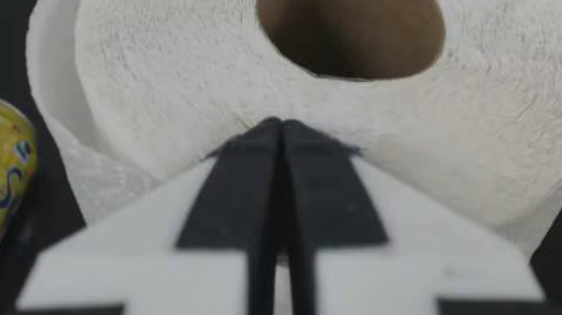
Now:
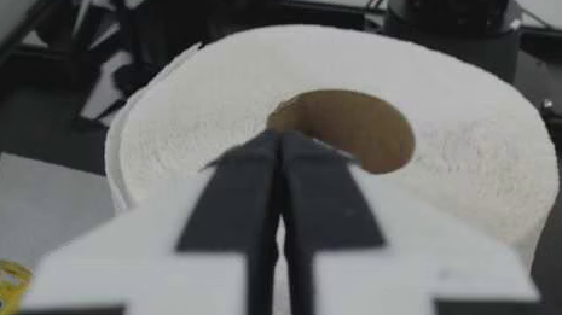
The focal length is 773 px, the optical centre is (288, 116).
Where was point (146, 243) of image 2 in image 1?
on the gripper
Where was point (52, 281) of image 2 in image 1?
on the gripper
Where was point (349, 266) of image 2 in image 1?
on the gripper
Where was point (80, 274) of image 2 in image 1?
on the gripper
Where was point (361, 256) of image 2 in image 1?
on the gripper
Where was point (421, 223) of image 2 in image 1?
on the gripper
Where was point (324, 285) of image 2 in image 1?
on the gripper
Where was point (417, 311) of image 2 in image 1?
on the gripper
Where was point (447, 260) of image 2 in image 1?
on the gripper
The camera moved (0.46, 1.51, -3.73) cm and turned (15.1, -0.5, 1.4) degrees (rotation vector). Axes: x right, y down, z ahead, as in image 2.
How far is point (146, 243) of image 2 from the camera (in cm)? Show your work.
In image 1: it moves with the camera, so can't triangulate
Depth ≈ 7.4 cm
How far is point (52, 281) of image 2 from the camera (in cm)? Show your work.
In image 1: it moves with the camera, so can't triangulate
Depth ≈ 6.7 cm
